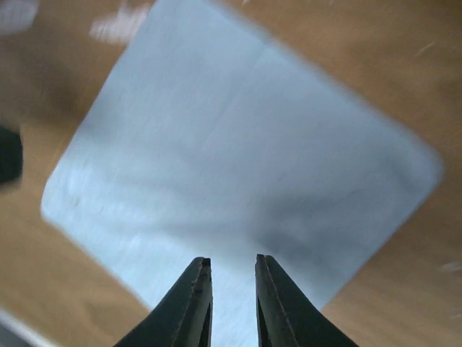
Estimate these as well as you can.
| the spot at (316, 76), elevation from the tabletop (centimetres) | 0 |
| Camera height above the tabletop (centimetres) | 12 |
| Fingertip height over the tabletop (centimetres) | 3 |
